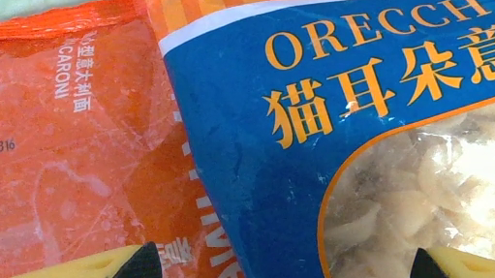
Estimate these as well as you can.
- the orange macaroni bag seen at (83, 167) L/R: left
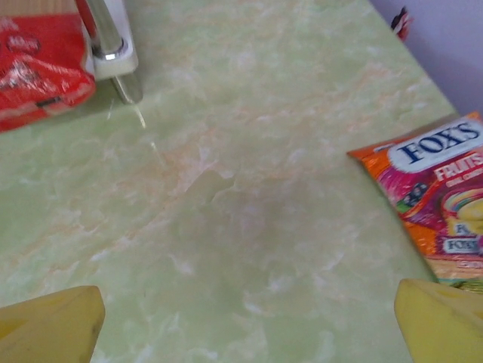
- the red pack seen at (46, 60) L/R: left
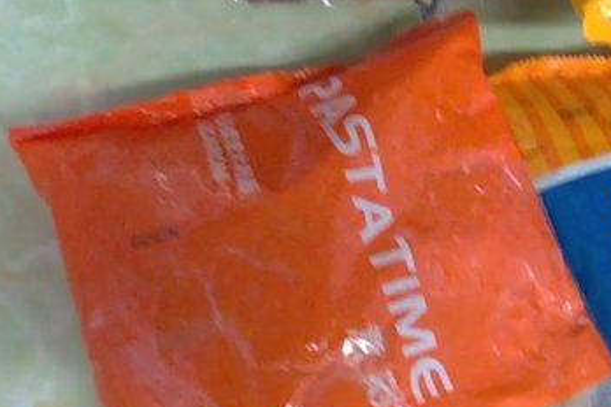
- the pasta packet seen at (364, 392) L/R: right
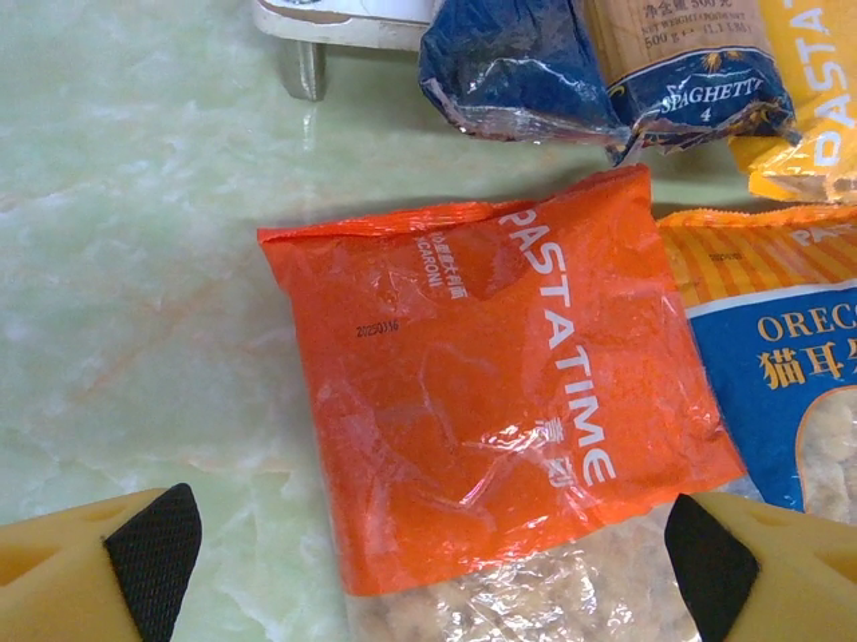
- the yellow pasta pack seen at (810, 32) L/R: right
